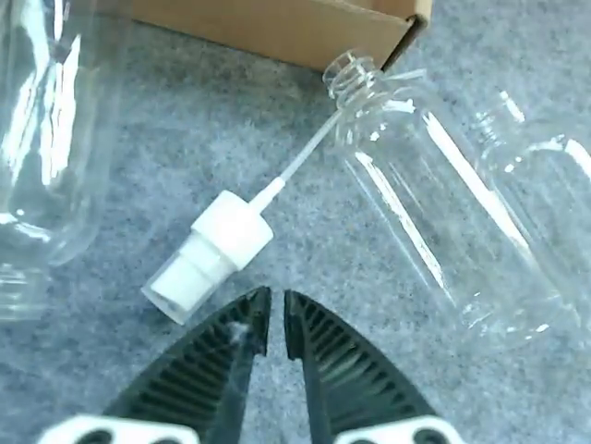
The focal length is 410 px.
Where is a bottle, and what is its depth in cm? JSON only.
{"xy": [401, 145], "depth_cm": 16.7}
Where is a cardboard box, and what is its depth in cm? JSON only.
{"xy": [307, 32], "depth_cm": 14.6}
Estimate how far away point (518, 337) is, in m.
0.161
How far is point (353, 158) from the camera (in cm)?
16.1
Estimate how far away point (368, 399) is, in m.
0.083
